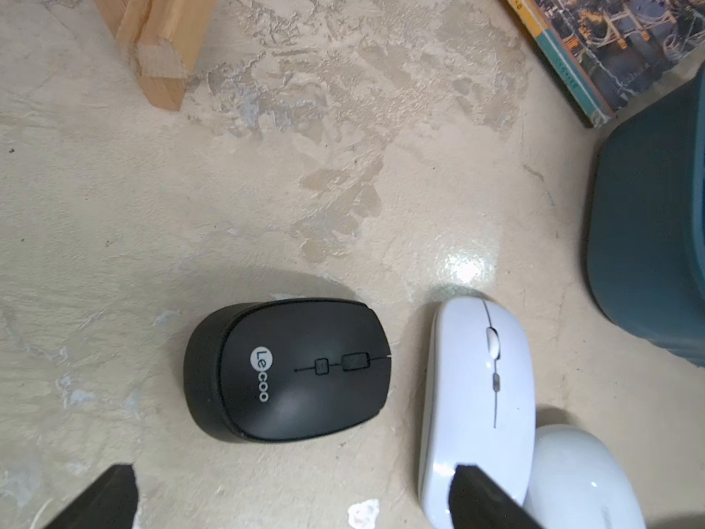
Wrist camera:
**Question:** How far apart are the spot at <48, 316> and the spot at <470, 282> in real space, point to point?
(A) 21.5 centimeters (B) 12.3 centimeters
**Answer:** (A)

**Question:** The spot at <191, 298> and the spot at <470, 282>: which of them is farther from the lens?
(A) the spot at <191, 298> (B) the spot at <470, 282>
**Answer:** (B)

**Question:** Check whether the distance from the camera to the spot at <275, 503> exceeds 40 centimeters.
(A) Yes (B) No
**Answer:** (B)

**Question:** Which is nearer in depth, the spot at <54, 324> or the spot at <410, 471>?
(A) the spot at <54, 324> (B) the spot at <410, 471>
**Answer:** (A)

